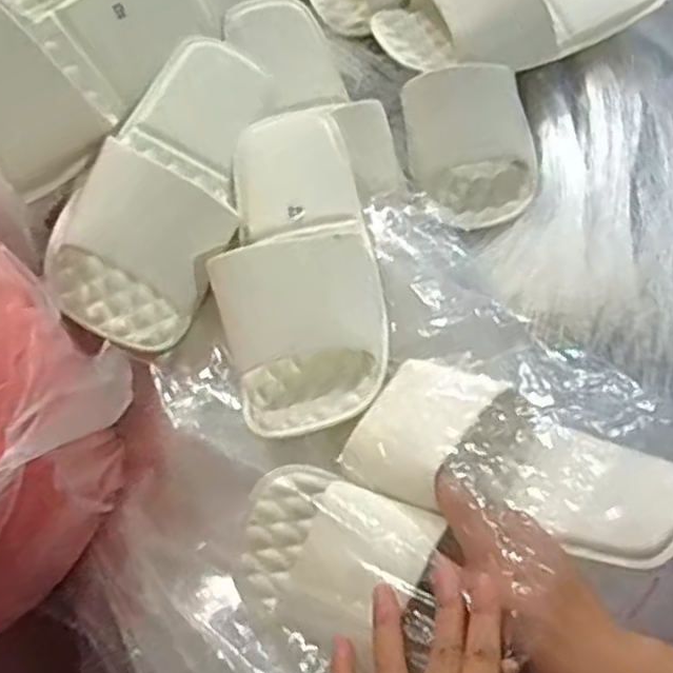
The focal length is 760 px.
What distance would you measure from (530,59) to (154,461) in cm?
41.8

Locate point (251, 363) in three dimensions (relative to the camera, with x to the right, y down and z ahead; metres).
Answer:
(-0.053, 0.019, 0.495)

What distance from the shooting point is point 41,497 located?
415 mm

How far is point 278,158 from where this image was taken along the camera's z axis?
1.788ft

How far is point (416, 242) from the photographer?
52.9 cm

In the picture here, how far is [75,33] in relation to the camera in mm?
561

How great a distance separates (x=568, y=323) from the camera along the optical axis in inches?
21.05

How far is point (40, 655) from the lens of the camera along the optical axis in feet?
1.614

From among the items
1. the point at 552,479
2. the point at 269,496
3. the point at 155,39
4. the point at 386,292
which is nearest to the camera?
the point at 552,479

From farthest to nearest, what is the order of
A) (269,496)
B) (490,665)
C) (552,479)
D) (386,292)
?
(386,292), (269,496), (552,479), (490,665)

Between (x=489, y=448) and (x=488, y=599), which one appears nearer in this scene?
(x=488, y=599)

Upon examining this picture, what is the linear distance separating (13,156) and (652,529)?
0.468 m

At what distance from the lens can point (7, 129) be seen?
1.767ft

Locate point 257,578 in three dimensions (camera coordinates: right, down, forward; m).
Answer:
(-0.046, 0.141, 0.433)

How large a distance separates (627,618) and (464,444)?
0.149m

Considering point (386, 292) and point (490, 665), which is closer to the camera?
point (490, 665)

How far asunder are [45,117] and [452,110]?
0.281m

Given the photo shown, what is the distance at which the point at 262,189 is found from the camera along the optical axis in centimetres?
54.2

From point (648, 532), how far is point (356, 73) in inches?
17.10

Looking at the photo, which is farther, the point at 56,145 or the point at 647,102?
the point at 647,102

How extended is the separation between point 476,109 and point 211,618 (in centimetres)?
41.1

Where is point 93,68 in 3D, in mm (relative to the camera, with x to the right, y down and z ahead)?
(-163, -178, 568)

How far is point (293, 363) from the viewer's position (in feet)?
1.607
